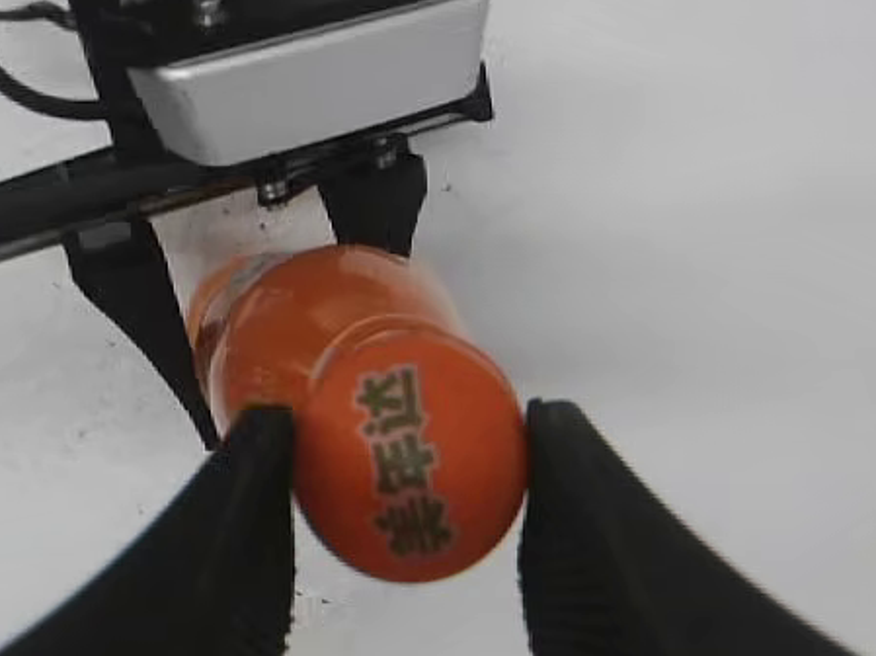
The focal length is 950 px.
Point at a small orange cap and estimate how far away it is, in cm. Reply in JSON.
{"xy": [410, 428], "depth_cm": 11.2}
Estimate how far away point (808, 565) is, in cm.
45.1
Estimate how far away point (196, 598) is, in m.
0.077
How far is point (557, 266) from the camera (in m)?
0.420
